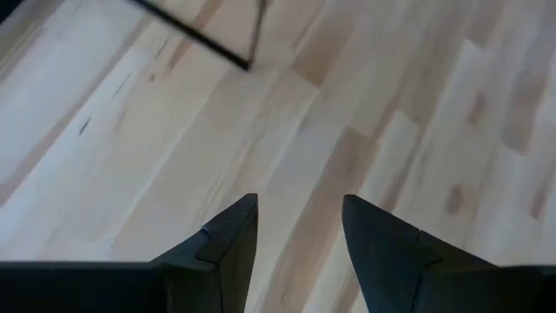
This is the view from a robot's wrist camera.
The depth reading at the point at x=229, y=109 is 0.28 meters.
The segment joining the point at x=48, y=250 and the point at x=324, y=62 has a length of 0.32 meters.
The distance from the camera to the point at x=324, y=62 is 0.31 meters.
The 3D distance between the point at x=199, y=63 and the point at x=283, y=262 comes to 0.21 meters.
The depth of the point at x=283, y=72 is 0.30 meters.
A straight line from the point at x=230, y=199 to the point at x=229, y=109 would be 0.09 meters long.
